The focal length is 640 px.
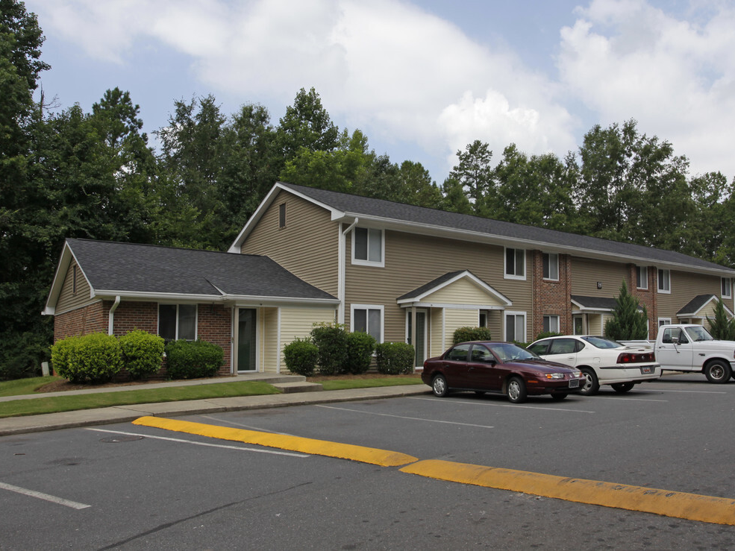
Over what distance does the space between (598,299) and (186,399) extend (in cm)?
2238

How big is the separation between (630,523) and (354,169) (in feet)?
136

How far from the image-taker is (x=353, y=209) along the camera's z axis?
22.5 m

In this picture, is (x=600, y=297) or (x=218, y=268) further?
(x=600, y=297)

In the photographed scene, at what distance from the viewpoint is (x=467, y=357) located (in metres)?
16.0

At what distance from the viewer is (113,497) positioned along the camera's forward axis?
6.54m

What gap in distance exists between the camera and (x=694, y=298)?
37600mm

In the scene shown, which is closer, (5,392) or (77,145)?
(5,392)

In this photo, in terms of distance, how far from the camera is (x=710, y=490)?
6089mm

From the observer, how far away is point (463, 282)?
24.3m

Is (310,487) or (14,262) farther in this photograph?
(14,262)

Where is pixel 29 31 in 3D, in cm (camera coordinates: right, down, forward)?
(-1829, -1322, 3524)

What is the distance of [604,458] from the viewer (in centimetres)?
783

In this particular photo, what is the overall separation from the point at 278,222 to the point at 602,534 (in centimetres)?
2248

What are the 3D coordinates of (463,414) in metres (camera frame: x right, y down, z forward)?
(1.89, 2.76, 12.62)

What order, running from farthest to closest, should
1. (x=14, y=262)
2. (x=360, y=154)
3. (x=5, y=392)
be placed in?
1. (x=360, y=154)
2. (x=14, y=262)
3. (x=5, y=392)

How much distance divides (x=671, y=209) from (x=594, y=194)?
265 inches

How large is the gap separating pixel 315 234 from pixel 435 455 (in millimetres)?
15937

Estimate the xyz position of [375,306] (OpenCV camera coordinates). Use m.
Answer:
(0.30, 1.12, 23.02)

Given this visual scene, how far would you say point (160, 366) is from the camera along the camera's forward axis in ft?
61.5

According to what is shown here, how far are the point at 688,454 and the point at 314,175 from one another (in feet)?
116

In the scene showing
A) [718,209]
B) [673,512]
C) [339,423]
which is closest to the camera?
[673,512]

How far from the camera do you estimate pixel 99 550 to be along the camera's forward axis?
16.2 ft
